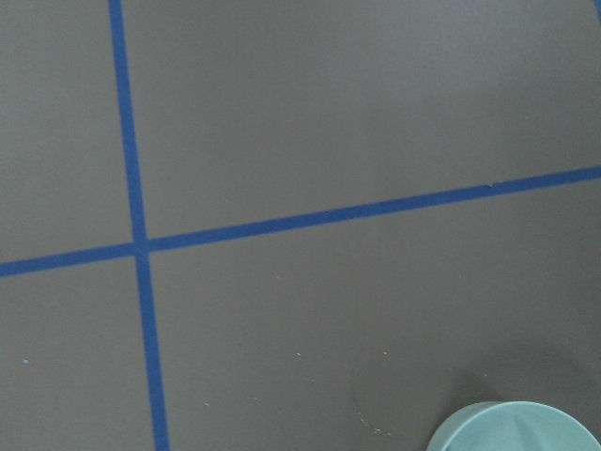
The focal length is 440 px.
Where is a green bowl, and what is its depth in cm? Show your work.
Location: (516, 425)
Edge pixels: (440, 426), (582, 426)
Size in pixels = 582 - 440 = 142 px
True size: about 9.6 cm
Depth = focal length * true size / size in pixels = 440 * 9.6 / 142 = 29.7 cm
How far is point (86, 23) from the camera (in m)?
0.321
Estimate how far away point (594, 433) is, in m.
0.309
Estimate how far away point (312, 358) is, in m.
0.303
